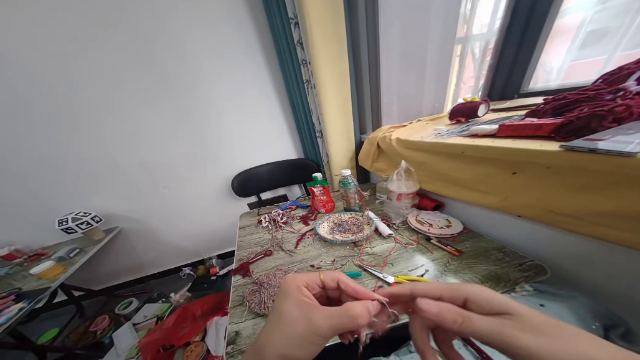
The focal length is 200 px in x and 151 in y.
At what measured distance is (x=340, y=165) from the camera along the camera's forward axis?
36.64 inches

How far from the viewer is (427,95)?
0.841 meters

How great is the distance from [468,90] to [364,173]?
73.4 cm

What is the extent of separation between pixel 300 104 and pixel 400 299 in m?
0.975

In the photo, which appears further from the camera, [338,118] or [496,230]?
[338,118]

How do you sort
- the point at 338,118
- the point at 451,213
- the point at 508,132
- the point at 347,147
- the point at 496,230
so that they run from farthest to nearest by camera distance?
the point at 347,147 → the point at 338,118 → the point at 451,213 → the point at 496,230 → the point at 508,132

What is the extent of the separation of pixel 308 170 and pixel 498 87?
0.913 meters

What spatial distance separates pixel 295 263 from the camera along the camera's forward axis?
51.9 cm

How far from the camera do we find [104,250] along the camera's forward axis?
3.186 ft

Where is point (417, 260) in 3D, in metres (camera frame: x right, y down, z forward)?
(0.242, 0.270, 0.495)

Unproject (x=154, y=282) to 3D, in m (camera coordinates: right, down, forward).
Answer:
(-1.167, 0.956, 1.160)

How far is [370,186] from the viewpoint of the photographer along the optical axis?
1.013 metres

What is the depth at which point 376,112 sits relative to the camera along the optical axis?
0.811 metres

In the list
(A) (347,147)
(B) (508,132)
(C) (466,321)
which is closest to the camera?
(C) (466,321)

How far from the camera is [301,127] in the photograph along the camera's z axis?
1008mm

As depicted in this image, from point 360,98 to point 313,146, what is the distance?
0.318 metres

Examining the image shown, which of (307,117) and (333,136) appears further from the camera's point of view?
(307,117)

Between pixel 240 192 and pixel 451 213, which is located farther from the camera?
pixel 240 192

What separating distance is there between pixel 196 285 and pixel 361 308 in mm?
1404

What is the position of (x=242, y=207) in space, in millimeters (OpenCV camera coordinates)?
(-500, 238, 1200)

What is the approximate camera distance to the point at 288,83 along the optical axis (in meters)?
0.907

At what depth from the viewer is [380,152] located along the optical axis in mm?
816

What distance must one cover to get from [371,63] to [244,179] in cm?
77.0
